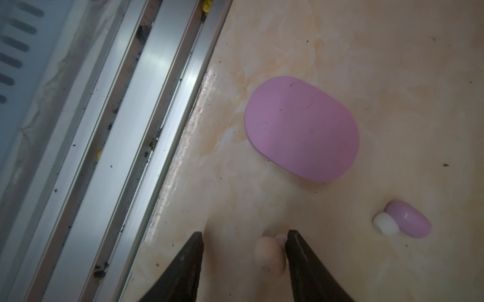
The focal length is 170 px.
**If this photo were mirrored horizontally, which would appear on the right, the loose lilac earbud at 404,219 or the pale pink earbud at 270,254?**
the pale pink earbud

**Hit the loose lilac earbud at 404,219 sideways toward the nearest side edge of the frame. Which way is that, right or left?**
right

